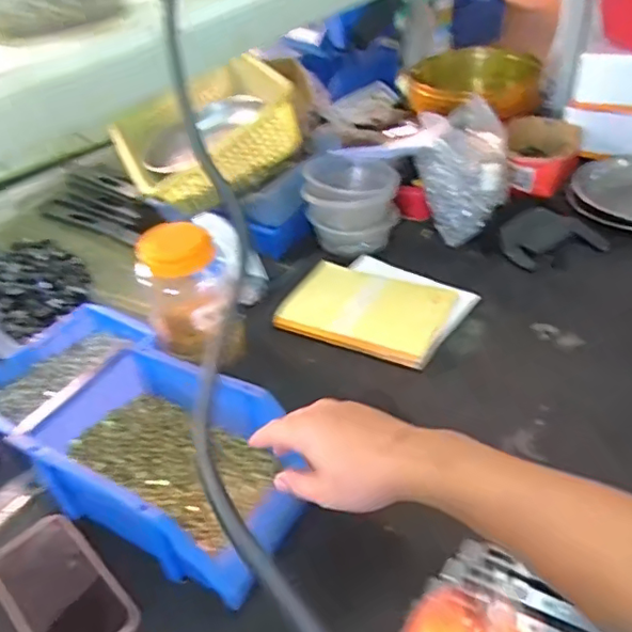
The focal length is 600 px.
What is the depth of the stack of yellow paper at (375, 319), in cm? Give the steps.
Edges: (272, 322), (479, 297)
Physical span ≈ 28.0 cm
Span in the image = √((479 − 272)² + (322 − 297)²) = 209 px
Depth = focal length × physical span / span in the image = 600 × 28.0 / 209 = 80.4 cm
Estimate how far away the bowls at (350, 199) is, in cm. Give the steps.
Edges: (350, 158), (350, 258)
Physical span ≈ 15.1 cm
Span in the image = 258 − 158 = 100 px
Depth = focal length × physical span / span in the image = 600 × 15.1 / 100 = 90.6 cm
